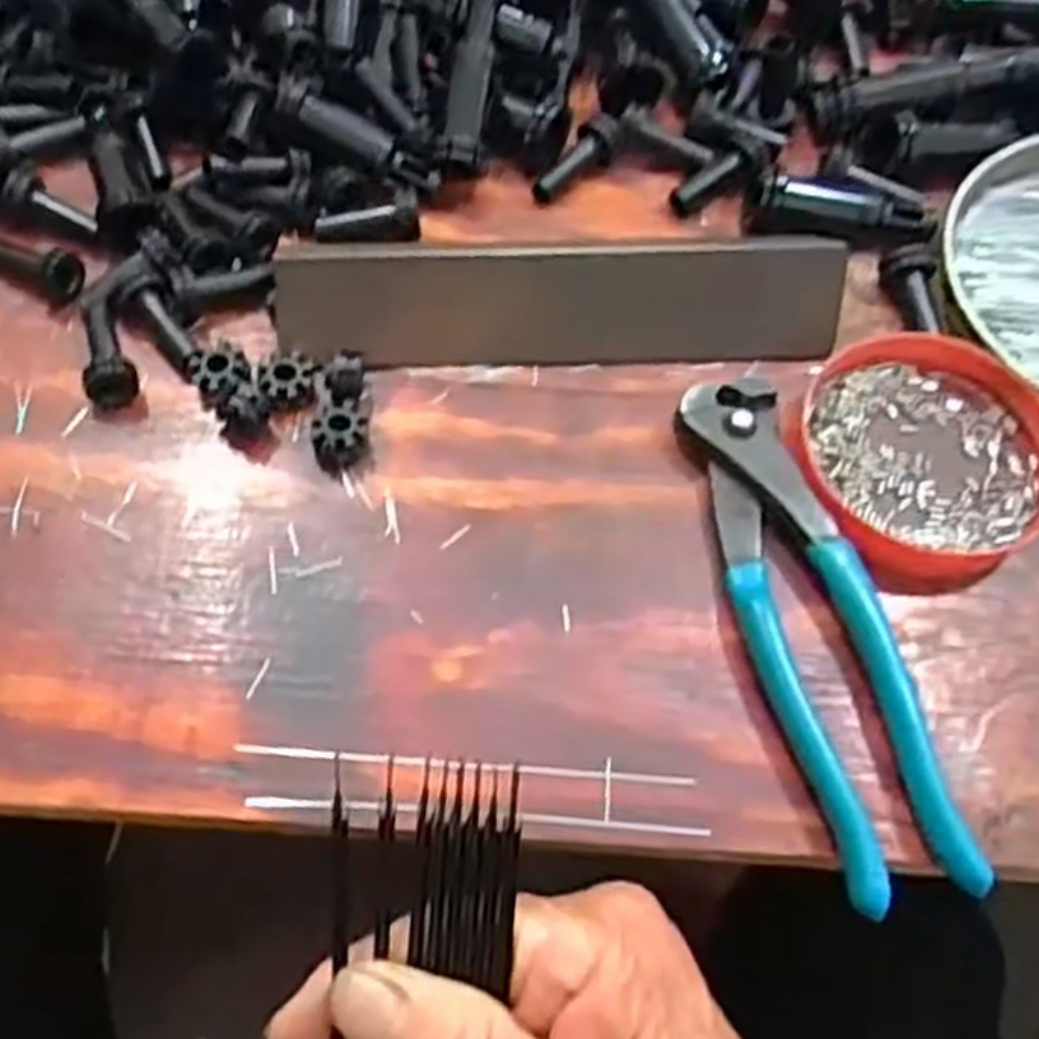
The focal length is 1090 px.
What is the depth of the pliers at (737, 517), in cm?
32.3
